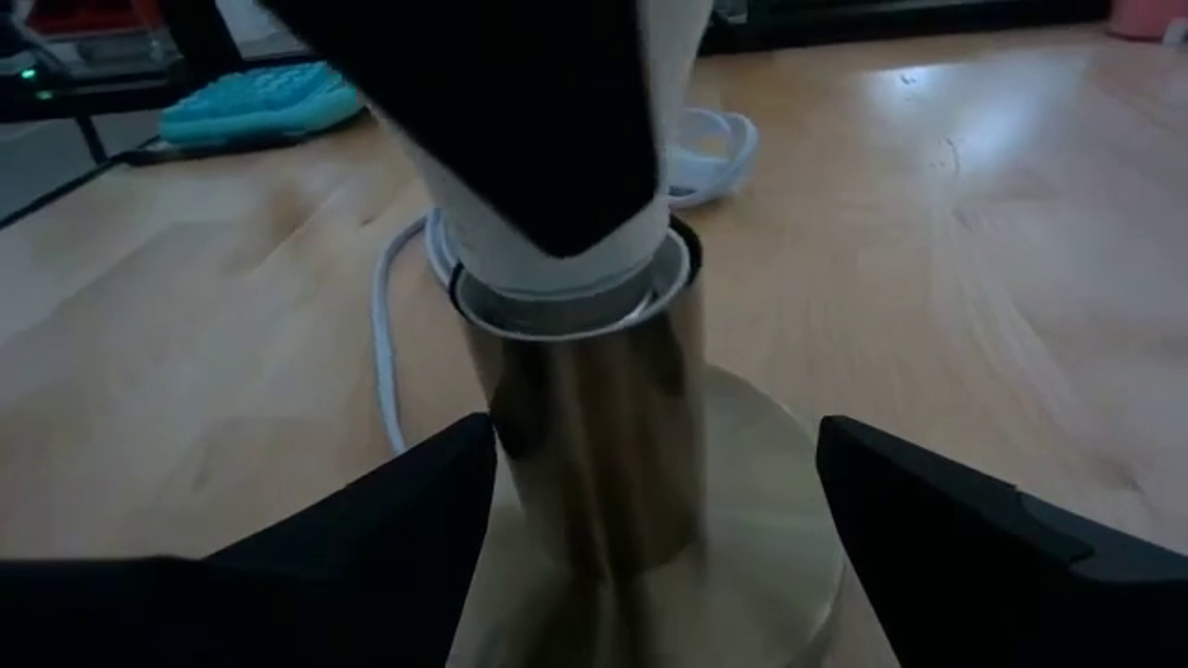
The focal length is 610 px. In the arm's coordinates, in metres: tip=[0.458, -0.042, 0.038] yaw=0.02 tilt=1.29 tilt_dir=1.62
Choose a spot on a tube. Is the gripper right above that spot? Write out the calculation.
Tube: at (594, 427)
Going straight down, the gripper lands at: (656, 440)
Gap right in the picture: about -0.009 m
Gap up in the picture: about -0.011 m, after correcting for the viewing angle (in raw pixels, the point is above the landing spot)
Picture right, in the arm's axes = (cos(yaw), sin(yaw)) = (cos(0.02), sin(0.02)) = (1.000, 0.020)
Picture up, in the arm's axes = (-sin(yaw), cos(yaw)) = (-0.020, 1.000)
Move = gap right * picture right + gap up * picture up = -0.009 * (1.000, 0.020) + (-0.011) * (-0.020, 1.000) = (-0.009, -0.011) m
New position = tip + move = (0.458, -0.042) + (-0.009, -0.011) = (0.449, -0.053) m
Length of the move = sqrt((-0.009)^2 + (-0.011)^2) = 0.014 m
Lined up (within 0.02 m)? 0.014 < 0.02, so yes
